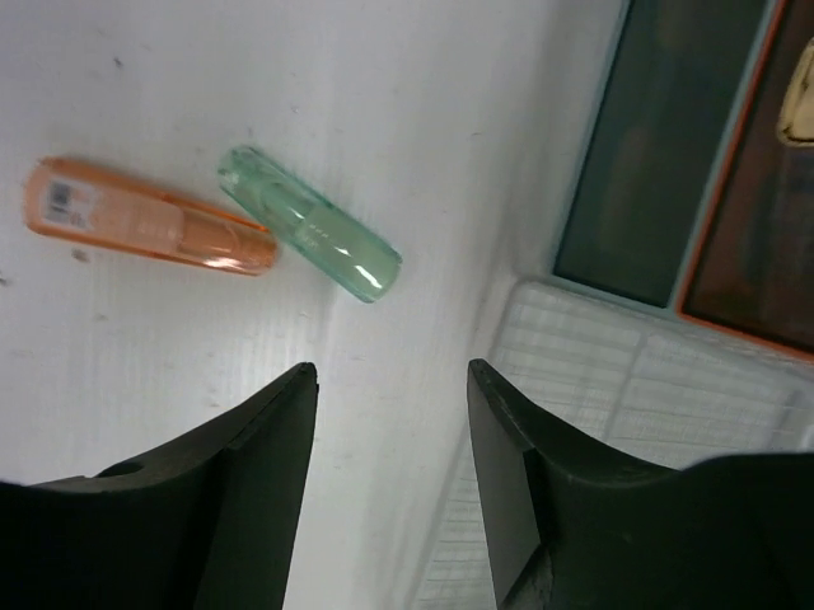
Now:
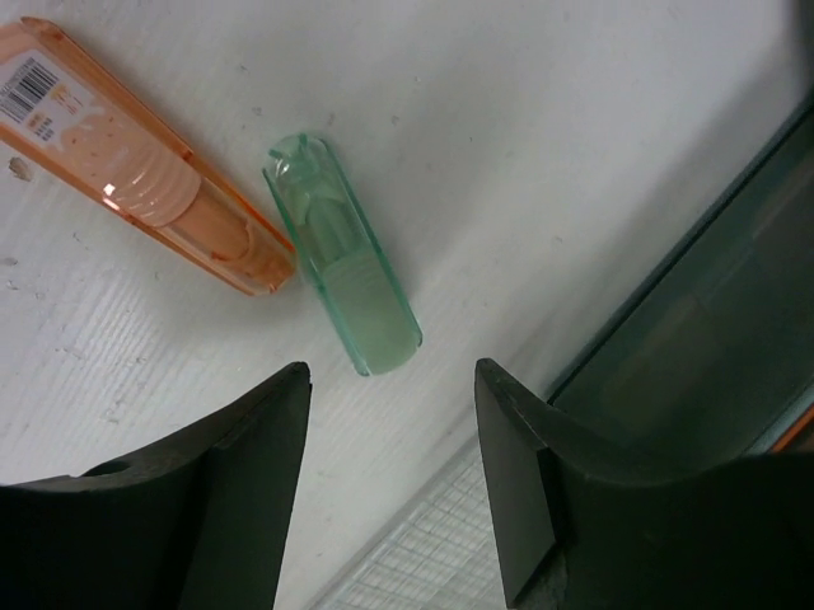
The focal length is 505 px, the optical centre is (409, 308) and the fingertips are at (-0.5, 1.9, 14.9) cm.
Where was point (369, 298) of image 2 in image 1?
[342, 245]
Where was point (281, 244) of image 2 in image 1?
[258, 230]
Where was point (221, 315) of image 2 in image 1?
[247, 300]
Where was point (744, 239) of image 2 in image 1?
[660, 55]
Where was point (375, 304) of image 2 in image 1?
[349, 248]
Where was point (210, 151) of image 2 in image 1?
[182, 189]
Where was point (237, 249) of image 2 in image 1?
[228, 247]
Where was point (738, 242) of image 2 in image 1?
[657, 62]
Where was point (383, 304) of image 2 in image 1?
[355, 246]
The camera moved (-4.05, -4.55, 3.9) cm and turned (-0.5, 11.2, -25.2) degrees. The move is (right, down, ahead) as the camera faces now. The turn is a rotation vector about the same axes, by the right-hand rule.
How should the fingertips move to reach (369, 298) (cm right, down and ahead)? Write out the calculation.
In image 1: (342, 245)
Lens distortion: small
Corrected for the turn = (342, 245) rotated by (0.5, -11.2, 25.2) degrees = (277, 193)
Shift in y = 193 - 298 = -105 px
Pixels from centre = 193 - 308 = -115 px
Depth = (focal length * move down - pixels from centre * move ahead) / shift = (505 * (-4.55) - (-115) * 3.9) / (-105) = (-2297.75 - (-448.5)) / (-105) = -1849.25 / (-105) = 17.6 cm
Right of the camera = (x - centre x) * depth / focal length = (369 - 409) * 17.6 / 505 = -1.4 cm
Down from the camera = (y - centre y) * depth / focal length = (298 - 308) * 17.6 / 505 = -0.3 cm
Offset = (right, down, depth) - fingertips = (-1.4, -0.3, 17.6) - (-0.5, 1.9, 14.9) = (-0.9, -2.2, 2.7) cm
If I closed now, would that point be between the fingertips? no
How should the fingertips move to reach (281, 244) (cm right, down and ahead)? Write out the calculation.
In image 1: (258, 230)
Lens distortion: small
Corrected for the turn = (258, 230) rotated by (0.5, -11.2, 25.2) degrees = (199, 136)
Shift in y = 136 - 244 = -108 px
Pixels from centre = 136 - 308 = -172 px
Depth = (focal length * move down - pixels from centre * move ahead) / shift = (505 * (-4.55) - (-172) * 3.9) / (-108) = (-2297.75 - (-670.8)) / (-108) = -1626.95 / (-108) = 15.1 cm
Right of the camera = (x - centre x) * depth / focal length = (281 - 409) * 15.1 / 505 = -3.8 cm
Down from the camera = (y - centre y) * depth / focal length = (244 - 308) * 15.1 / 505 = -1.9 cm
Offset = (right, down, depth) - fingertips = (-3.8, -1.9, 15.1) - (-0.5, 1.9, 14.9) = (-3.3, -3.8, 0.2) cm
If I closed now, would that point be between the fingertips? no
